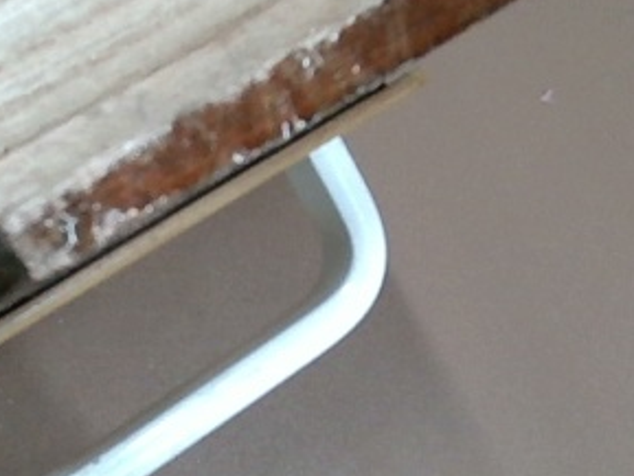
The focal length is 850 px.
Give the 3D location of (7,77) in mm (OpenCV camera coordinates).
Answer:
(-58, -30, 159)

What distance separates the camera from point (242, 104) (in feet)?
0.34

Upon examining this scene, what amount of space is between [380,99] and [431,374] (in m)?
0.18

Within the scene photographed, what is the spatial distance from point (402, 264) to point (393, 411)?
0.05 metres

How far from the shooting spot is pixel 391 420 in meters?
0.30

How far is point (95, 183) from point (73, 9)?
0.268 feet

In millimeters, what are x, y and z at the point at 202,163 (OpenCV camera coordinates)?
(-14, -9, 101)

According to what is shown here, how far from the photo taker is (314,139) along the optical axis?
14.2 centimetres

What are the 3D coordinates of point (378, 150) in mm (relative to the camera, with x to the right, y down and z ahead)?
(22, -31, 318)

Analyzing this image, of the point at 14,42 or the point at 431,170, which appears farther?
the point at 431,170

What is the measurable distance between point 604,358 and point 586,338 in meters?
0.01

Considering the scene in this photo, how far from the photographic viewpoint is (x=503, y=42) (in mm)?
346

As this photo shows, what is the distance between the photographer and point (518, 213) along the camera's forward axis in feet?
1.10

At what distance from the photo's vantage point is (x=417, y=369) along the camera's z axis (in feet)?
1.01

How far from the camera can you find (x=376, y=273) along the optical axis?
0.15 meters

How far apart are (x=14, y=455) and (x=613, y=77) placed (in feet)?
0.90

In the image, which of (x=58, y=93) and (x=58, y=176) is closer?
(x=58, y=176)

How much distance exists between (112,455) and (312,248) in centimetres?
17.8

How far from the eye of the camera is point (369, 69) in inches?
4.41

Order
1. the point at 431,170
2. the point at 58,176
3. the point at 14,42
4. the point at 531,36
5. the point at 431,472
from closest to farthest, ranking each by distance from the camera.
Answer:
the point at 58,176 < the point at 14,42 < the point at 431,472 < the point at 431,170 < the point at 531,36

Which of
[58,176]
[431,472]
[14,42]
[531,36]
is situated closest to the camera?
[58,176]

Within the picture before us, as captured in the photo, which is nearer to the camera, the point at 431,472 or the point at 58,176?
the point at 58,176

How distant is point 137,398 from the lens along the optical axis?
269mm
